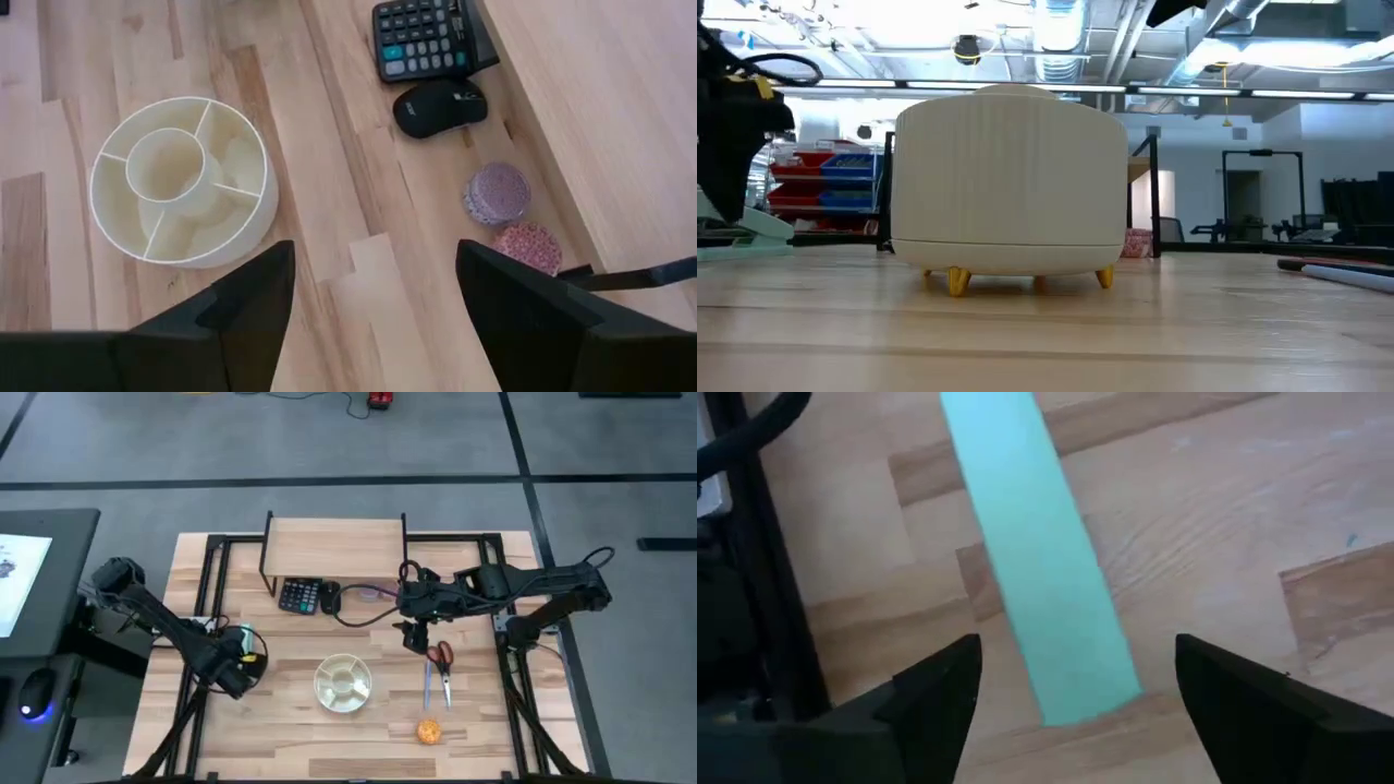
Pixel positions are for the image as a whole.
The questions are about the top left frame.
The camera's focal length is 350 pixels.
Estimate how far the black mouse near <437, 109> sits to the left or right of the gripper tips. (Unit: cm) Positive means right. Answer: +9.2
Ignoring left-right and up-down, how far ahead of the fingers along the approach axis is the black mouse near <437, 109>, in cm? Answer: 31.2
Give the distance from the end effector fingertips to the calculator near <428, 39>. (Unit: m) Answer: 0.399
